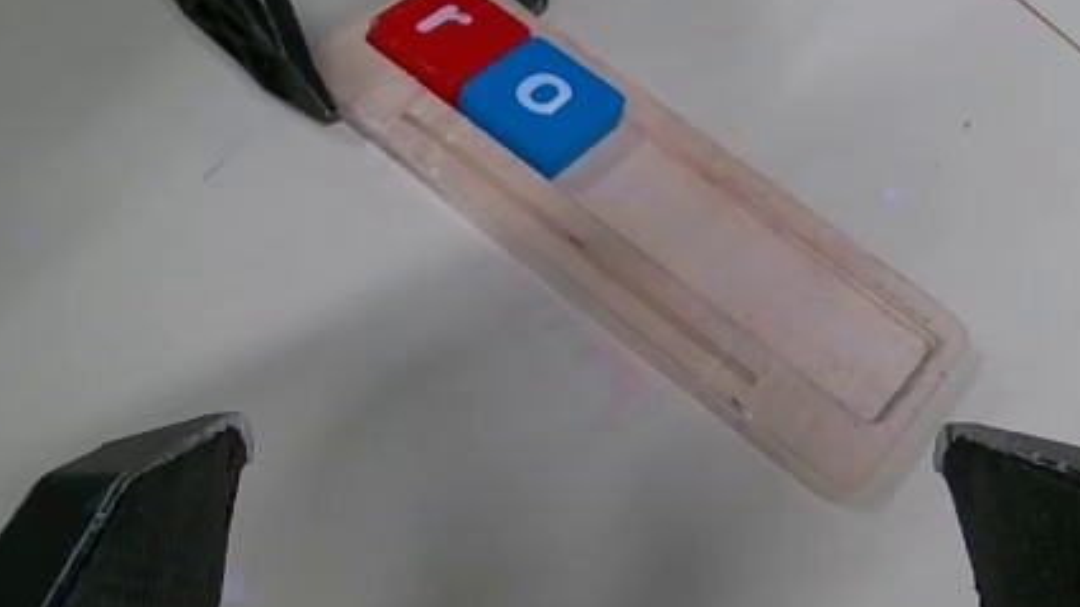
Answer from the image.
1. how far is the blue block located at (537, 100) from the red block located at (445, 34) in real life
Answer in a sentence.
That's roughly 3.1 centimetres.
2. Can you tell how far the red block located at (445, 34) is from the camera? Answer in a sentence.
I'd estimate 25.8 centimetres.
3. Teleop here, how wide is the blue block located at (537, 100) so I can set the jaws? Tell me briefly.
roughly 3.3 centimetres
